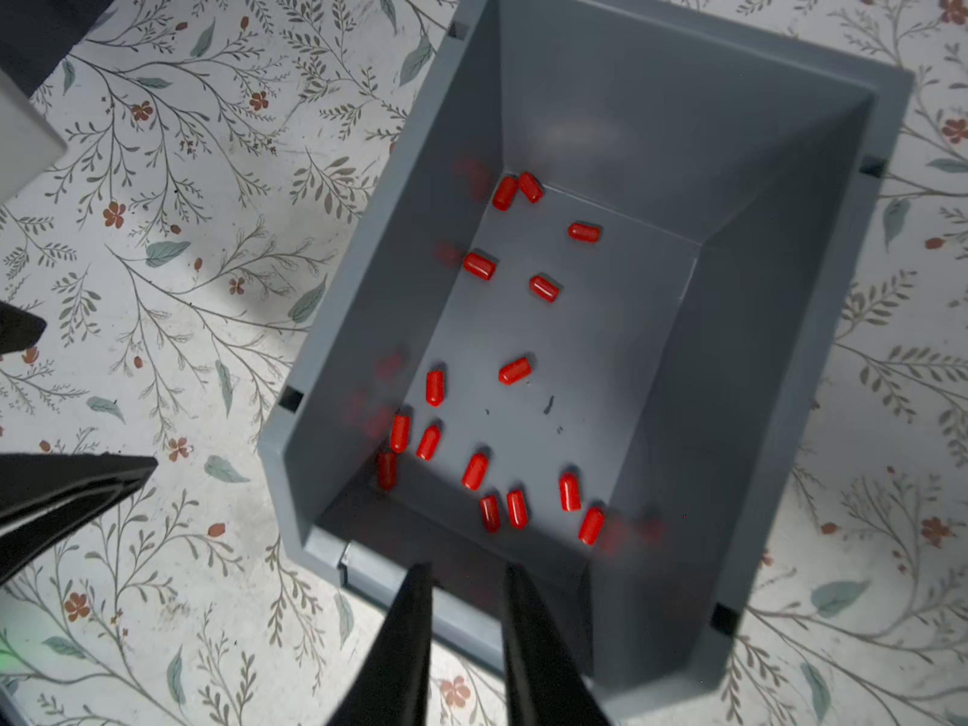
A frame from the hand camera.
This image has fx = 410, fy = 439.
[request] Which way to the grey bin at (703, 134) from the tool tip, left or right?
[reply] right
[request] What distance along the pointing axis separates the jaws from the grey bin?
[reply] approx. 13.7 cm
